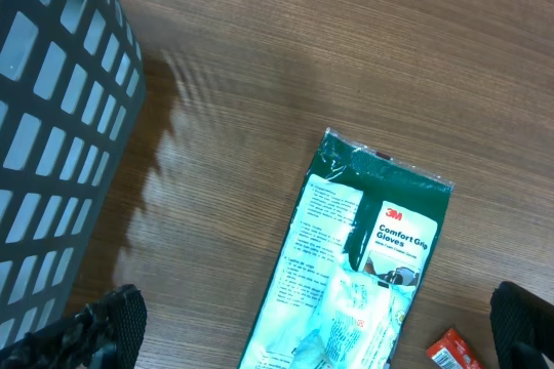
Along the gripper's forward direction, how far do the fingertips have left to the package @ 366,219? Something like 0.185m.
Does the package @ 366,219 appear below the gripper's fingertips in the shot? No.
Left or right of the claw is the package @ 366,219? The answer is right.
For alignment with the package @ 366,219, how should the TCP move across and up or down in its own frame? Move the gripper 0.043m to the right and 0.088m down.
